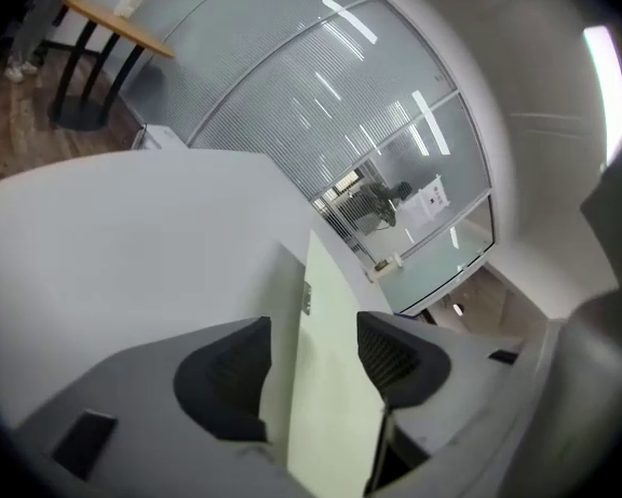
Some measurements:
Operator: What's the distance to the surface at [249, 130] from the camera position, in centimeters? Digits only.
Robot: 95.6
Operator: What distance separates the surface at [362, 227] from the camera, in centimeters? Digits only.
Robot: 137.8
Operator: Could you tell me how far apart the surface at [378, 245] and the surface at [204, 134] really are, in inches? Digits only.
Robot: 69.4
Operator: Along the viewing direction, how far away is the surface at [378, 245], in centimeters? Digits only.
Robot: 148.1
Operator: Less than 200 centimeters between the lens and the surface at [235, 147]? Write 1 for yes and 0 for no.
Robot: 1
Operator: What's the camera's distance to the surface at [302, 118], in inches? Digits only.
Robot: 36.6
